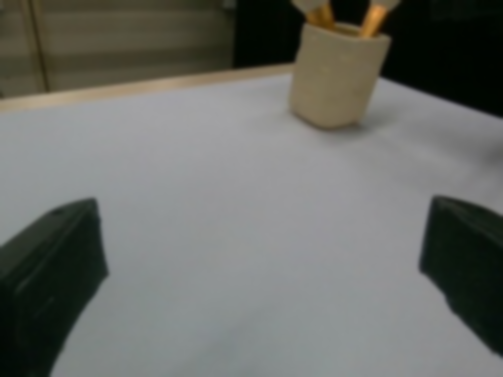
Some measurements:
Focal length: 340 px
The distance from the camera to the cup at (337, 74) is 37.6 centimeters.
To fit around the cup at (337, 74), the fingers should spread 9.7 centimeters.
